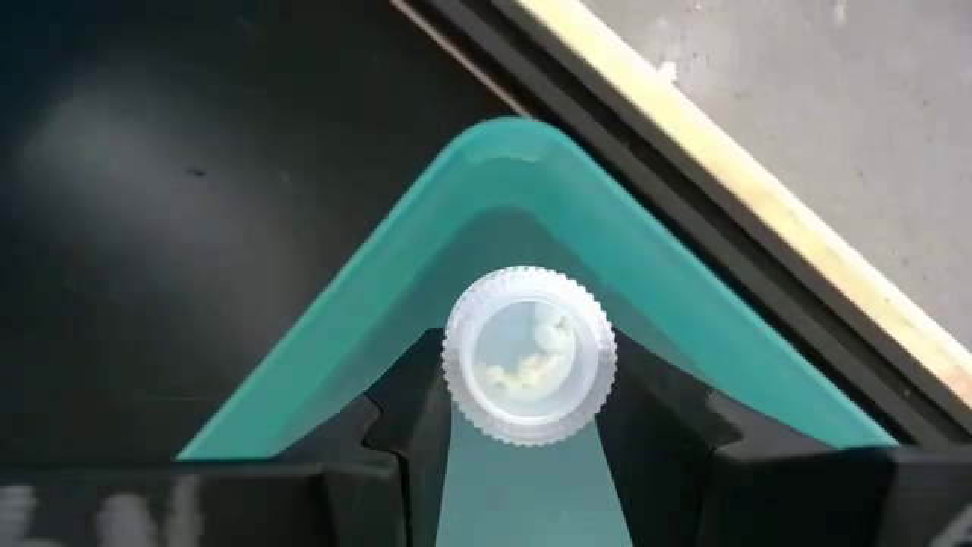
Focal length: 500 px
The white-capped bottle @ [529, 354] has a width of 32 mm.
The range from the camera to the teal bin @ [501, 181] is 158 mm.
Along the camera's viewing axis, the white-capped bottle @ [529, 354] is 96 mm out.
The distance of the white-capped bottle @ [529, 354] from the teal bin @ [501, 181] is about 76 mm.
